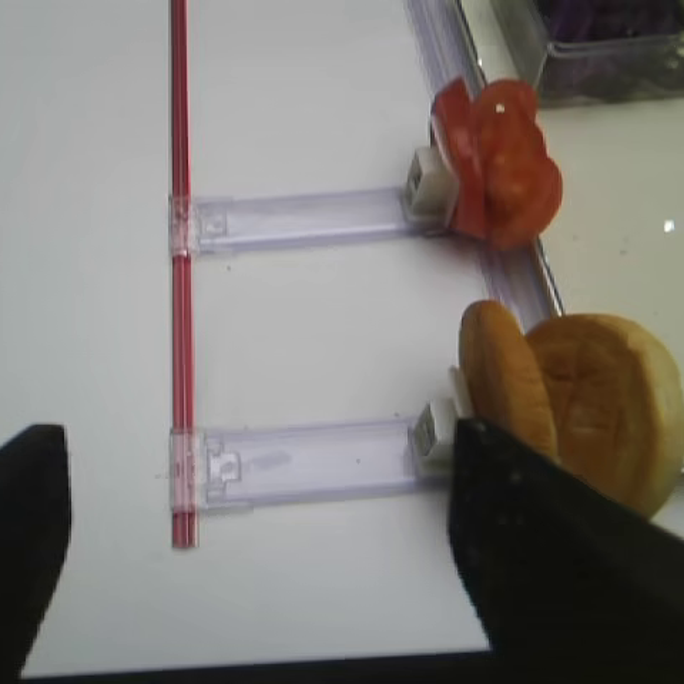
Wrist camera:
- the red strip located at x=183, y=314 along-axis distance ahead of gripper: 24.0 cm
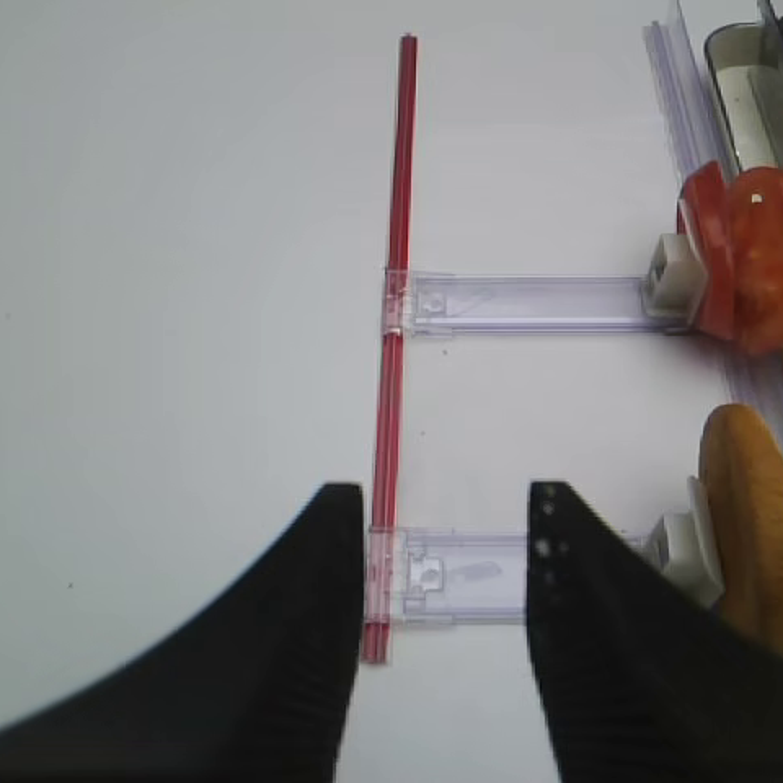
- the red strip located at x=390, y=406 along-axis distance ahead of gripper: 24.2 cm
